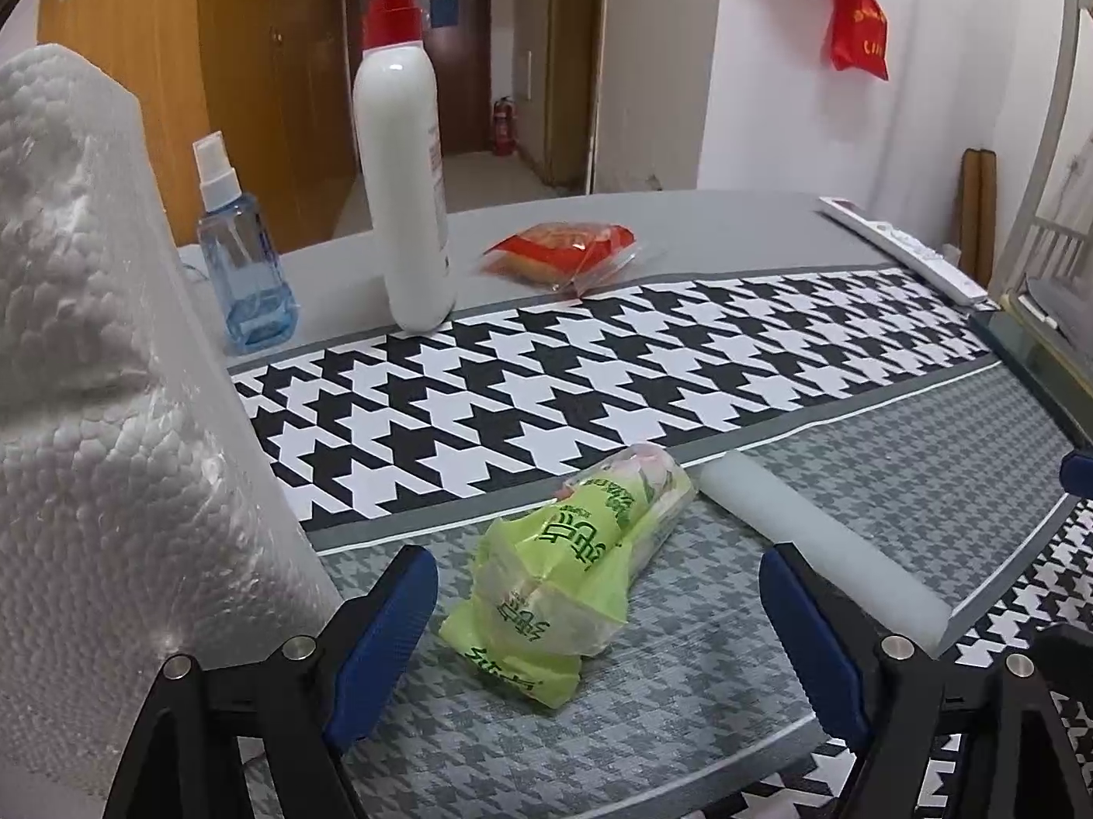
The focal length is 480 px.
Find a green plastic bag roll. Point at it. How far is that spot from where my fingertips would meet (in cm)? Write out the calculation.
Where the fingertips would meet: pixel (596, 542), depth: about 13.1 cm
Green plastic bag roll: pixel (574, 562), depth: about 10.5 cm
Forward = object depth - fingertip depth = 10.5 - 13.1 = -2.6 cm
Right of the fingertips: about -0.5 cm
Down from the fingertips: about -0.2 cm
Distance = sqrt(forward^2 + right^2 + down^2) = sqrt((-2.6)^2 + (-0.5)^2 + (-0.2)^2) = 2.7 cm
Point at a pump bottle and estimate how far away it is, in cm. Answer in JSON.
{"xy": [404, 182], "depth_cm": 18.0}
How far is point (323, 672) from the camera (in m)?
0.064
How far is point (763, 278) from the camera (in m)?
0.297
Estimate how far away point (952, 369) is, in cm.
24.4
